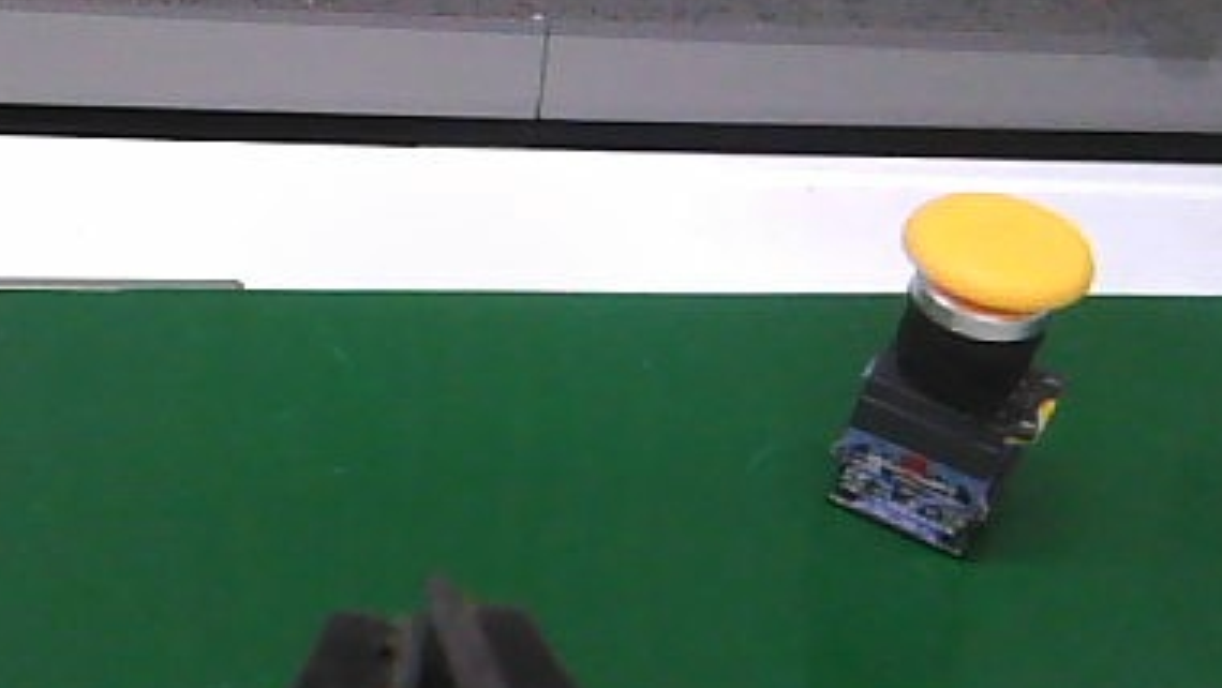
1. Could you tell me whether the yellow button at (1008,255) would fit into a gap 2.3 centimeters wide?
no
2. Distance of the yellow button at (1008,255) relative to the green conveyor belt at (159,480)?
19 centimeters
